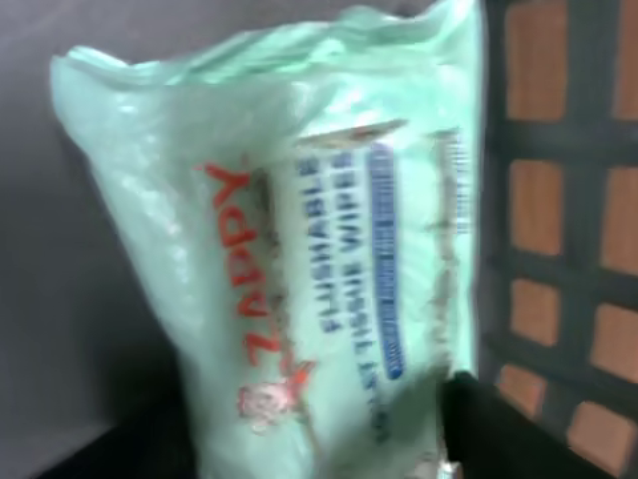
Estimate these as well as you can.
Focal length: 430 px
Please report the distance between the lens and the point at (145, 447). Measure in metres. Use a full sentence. From where the picture was taken, the point at (145, 447) is about 0.065 m away.
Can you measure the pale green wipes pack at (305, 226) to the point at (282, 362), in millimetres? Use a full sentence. The 3D distance between the pale green wipes pack at (305, 226) and the point at (282, 362) comes to 24 mm.
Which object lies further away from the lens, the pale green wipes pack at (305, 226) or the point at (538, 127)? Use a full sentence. Between the pale green wipes pack at (305, 226) and the point at (538, 127), the object deeper in the scene is the point at (538, 127).
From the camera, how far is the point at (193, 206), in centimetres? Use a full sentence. In this image, the depth of the point at (193, 206) is roughly 6.4 cm.
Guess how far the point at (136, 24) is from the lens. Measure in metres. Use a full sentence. The estimated depth of the point at (136, 24) from the camera is 0.081 m.
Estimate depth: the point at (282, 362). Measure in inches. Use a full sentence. The distance between the lens and the point at (282, 362) is 3.0 in.
